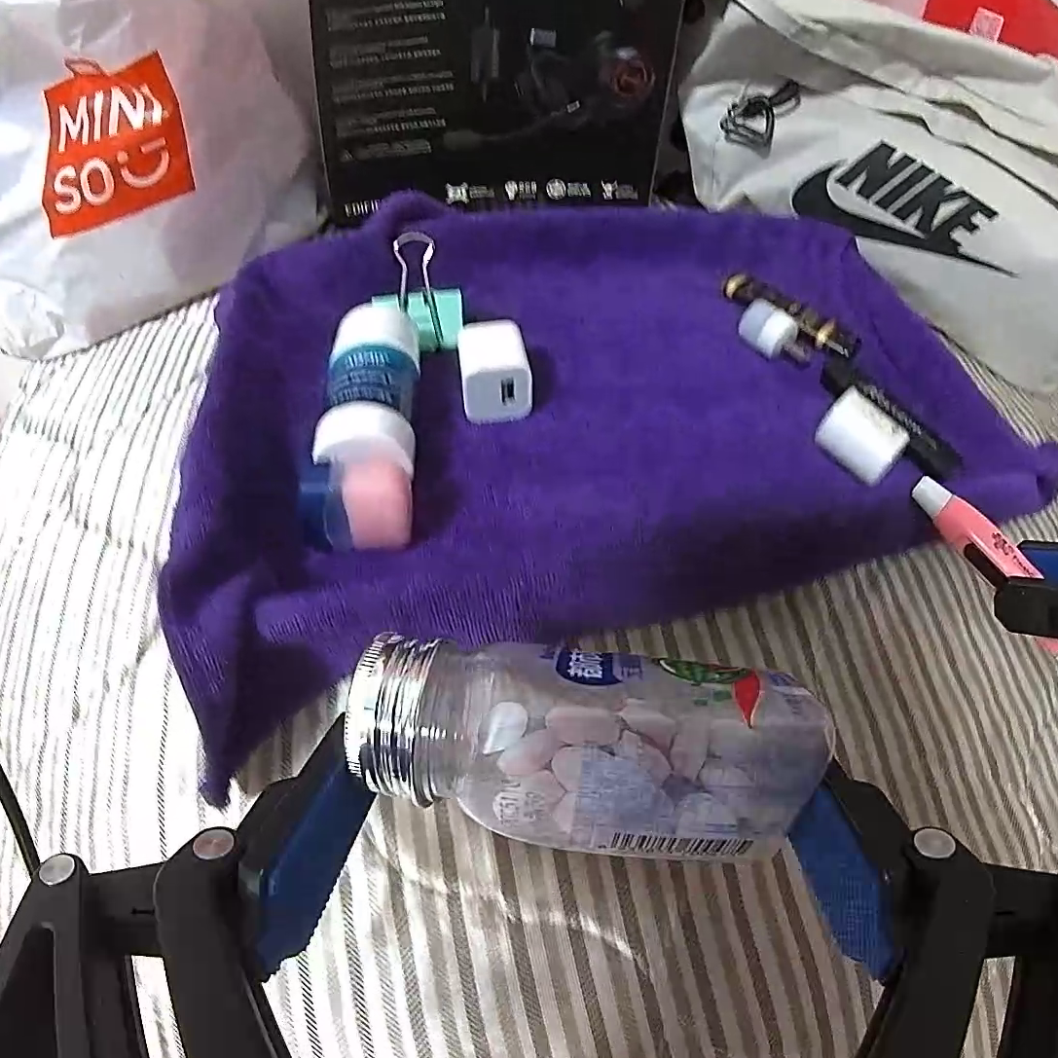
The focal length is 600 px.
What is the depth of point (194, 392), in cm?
24.5
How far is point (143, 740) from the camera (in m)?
0.16
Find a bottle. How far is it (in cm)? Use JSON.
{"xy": [563, 747], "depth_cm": 8.9}
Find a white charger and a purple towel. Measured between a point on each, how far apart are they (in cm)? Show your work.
White charger: pixel (492, 355), depth ~ 21.6 cm
Purple towel: pixel (666, 479), depth ~ 22.4 cm
Gap across the image ~ 8.1 cm
Depth gap = 22.4 - 21.6 = 0.8 cm
Distance = sqrt(gap across the image**2 + depth gap**2) = sqrt(8.1**2 + 0.8**2) = 8.1 cm
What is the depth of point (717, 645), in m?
0.19
